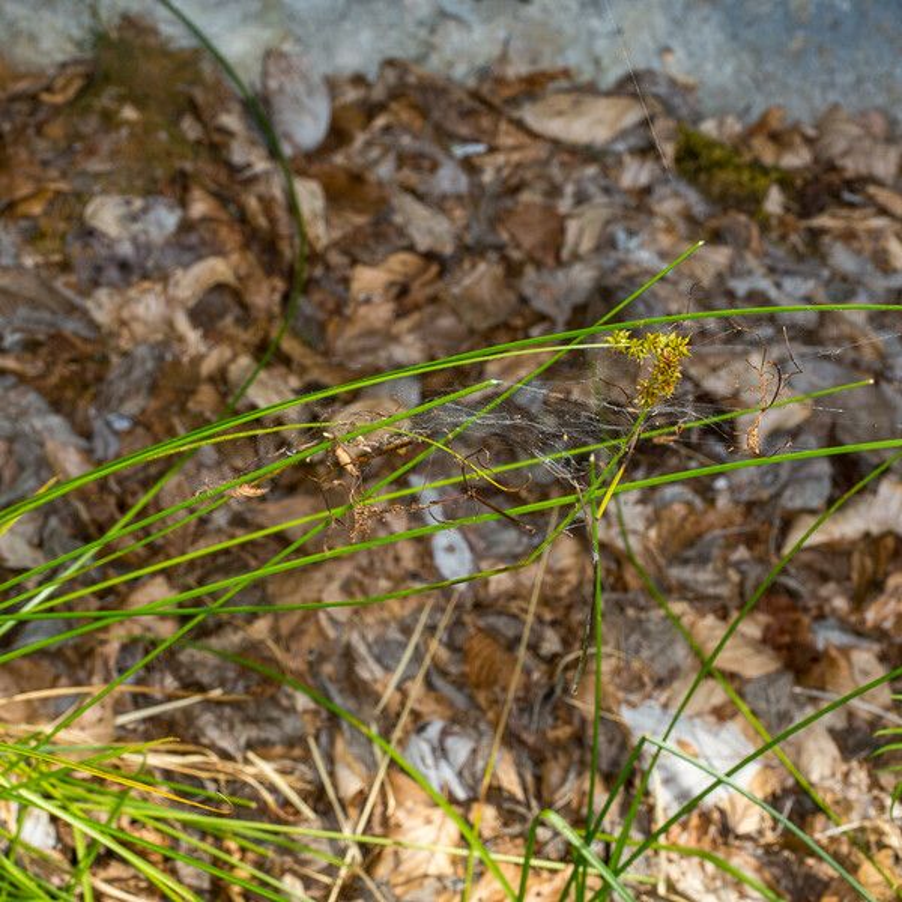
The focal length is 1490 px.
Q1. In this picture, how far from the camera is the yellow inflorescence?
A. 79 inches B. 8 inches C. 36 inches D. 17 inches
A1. D

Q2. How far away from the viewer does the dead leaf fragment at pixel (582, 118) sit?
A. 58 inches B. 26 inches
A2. B

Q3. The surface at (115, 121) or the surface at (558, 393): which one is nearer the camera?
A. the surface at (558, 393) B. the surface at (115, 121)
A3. A

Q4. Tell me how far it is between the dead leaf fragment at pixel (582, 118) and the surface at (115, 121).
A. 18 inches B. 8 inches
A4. B

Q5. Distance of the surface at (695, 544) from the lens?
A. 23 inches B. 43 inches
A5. A

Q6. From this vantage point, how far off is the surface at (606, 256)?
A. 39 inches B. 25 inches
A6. B

